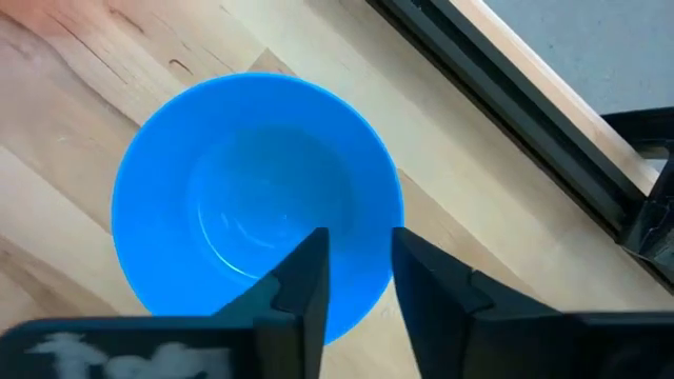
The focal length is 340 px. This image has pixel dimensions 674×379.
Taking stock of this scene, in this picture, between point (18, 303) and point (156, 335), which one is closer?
point (156, 335)

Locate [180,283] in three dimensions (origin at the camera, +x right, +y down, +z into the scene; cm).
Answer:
(-7.1, 4.4, 15.6)

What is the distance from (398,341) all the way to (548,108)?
147 millimetres

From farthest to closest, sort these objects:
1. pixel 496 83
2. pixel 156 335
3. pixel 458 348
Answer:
pixel 496 83 > pixel 458 348 > pixel 156 335

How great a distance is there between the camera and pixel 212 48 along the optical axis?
0.585ft

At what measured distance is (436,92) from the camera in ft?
0.60

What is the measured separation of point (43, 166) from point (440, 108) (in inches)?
8.43

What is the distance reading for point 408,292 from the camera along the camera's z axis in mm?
90

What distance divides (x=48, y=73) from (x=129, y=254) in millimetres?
114

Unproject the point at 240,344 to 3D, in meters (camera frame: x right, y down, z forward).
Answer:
(-0.009, 0.015, 0.033)

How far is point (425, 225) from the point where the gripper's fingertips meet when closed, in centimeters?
8.9

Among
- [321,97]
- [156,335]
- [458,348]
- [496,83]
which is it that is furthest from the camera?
[496,83]

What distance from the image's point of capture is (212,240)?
7.07 inches

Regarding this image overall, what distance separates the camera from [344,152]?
0.16 m

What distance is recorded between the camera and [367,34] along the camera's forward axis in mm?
179

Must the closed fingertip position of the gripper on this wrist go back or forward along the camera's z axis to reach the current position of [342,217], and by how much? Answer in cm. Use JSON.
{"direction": "forward", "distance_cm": 7.2}

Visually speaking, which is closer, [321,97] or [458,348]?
[458,348]

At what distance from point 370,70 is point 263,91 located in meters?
0.07

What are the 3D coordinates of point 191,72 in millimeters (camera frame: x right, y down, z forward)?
(-76, -61, 179)

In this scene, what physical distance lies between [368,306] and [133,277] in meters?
0.10

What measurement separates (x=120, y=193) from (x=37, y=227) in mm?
88

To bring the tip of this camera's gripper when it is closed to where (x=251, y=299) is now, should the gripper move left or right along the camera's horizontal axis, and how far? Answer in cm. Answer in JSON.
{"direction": "left", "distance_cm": 2.6}

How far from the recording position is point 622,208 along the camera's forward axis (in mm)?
177

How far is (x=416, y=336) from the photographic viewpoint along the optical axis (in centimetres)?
8.6

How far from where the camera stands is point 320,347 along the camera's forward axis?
0.09 meters

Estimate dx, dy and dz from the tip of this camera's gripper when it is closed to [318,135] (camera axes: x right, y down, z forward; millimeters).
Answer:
(-19, -43, 53)

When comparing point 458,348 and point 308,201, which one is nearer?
point 458,348
